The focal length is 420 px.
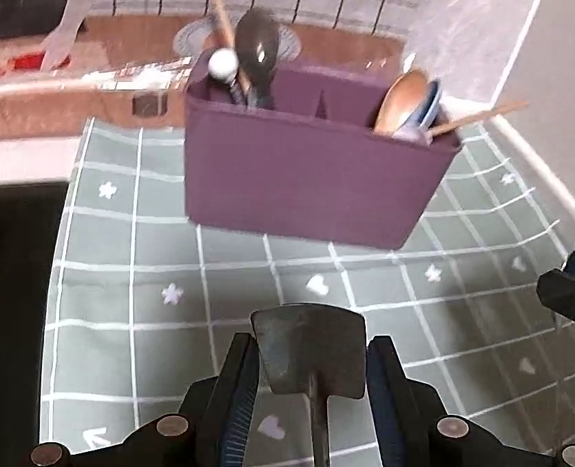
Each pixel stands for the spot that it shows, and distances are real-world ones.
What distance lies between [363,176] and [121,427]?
0.218 m

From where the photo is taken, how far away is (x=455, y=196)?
1.332 feet

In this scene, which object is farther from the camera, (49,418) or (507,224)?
(507,224)

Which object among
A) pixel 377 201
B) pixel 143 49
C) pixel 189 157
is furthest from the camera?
pixel 143 49

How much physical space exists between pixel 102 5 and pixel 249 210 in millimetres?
221

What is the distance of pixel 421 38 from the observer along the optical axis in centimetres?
38.8

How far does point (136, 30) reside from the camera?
0.326m

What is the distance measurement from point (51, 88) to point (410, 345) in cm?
37.3

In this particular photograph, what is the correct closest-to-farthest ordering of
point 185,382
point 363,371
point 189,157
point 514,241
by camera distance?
point 363,371, point 185,382, point 189,157, point 514,241

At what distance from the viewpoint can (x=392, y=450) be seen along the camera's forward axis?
0.078 metres

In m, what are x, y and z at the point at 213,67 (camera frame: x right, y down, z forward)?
(-0.053, -0.117, 0.280)

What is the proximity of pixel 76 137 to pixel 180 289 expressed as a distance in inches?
8.07

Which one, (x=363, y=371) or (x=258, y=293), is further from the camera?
(x=258, y=293)

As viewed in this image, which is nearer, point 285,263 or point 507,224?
point 285,263

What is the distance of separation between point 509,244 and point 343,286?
187 mm

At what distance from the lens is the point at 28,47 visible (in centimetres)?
30.4

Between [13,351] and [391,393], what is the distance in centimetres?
23.1

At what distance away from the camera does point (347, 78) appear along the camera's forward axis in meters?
0.313

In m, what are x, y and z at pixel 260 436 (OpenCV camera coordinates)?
(-0.016, 0.113, 0.216)

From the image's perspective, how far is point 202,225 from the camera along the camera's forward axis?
0.318 meters

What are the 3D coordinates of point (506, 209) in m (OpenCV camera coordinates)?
(0.224, -0.025, 0.394)

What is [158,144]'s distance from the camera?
0.372 meters

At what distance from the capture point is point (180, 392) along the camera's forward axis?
0.226m
